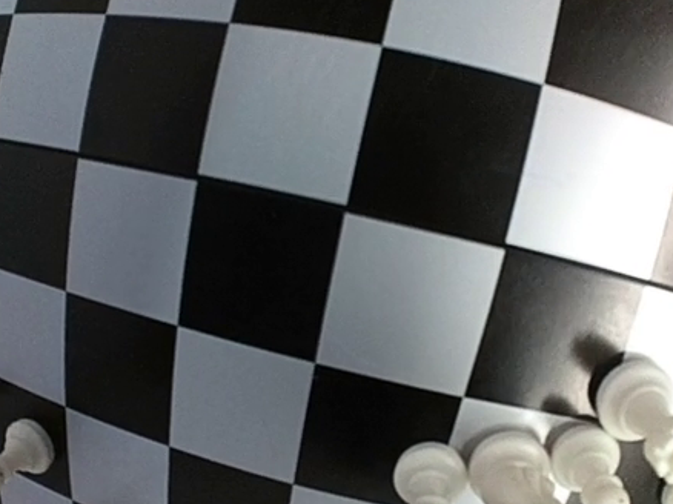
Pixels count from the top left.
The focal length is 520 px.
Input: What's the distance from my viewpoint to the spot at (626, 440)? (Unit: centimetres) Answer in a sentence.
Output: I'd say 9.2cm.
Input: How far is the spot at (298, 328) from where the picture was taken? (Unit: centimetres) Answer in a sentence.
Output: The depth is 10.5cm.
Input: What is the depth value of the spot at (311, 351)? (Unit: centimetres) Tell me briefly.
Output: 10.5cm from the camera.
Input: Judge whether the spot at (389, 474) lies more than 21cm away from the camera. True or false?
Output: False
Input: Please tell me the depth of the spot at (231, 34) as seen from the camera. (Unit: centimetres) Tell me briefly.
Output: Around 9.8cm.
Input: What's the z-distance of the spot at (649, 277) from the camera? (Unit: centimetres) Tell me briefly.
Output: Approximately 9.1cm.
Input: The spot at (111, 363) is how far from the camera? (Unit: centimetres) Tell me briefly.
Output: Looks like 11.4cm.
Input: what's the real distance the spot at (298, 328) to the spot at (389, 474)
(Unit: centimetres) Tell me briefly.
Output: Around 3.9cm, point to point.
